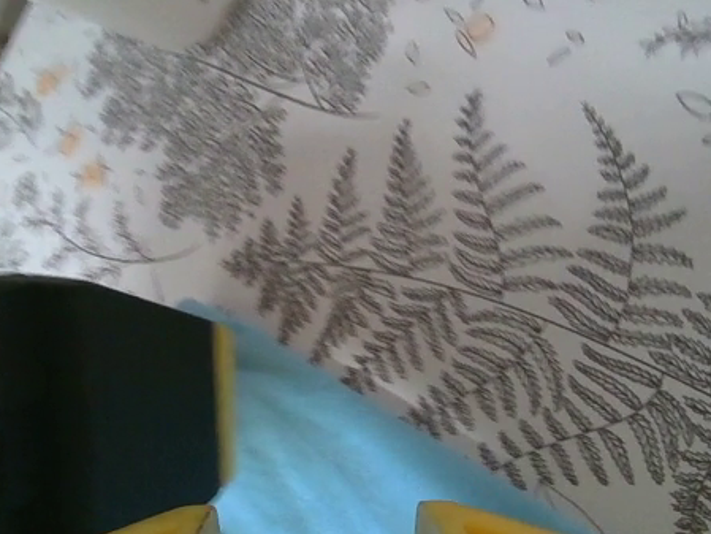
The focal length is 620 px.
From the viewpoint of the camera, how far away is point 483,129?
0.160 m

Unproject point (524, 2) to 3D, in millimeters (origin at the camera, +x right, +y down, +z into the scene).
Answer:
(43, -68, 165)

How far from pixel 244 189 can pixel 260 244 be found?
22mm

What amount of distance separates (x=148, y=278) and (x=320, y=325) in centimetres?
7.6

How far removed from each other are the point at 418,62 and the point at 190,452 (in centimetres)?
12.2

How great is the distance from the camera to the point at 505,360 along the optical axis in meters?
0.141

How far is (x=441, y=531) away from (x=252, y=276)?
0.396 feet

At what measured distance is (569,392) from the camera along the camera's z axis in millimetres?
132

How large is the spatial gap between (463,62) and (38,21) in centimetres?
24.6

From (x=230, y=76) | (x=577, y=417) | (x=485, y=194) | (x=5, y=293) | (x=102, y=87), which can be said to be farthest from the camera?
(x=102, y=87)

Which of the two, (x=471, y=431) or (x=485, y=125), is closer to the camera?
(x=471, y=431)

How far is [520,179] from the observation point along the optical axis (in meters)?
0.152

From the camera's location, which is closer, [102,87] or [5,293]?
[5,293]

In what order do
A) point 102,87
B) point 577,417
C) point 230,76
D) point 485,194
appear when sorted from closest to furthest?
point 577,417 → point 485,194 → point 230,76 → point 102,87

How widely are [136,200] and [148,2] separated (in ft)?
0.225

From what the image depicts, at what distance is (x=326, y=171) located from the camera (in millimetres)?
183

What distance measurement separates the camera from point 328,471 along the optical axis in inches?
5.98

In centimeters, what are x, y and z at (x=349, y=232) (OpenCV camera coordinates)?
(-0.2, -1.0, 17.3)

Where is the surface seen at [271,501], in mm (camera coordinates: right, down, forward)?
(-22, 60, 155)

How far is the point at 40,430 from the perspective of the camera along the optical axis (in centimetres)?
9.6

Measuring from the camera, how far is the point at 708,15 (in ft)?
0.460

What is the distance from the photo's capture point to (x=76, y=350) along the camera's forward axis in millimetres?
95

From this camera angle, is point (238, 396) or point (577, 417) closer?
point (577, 417)
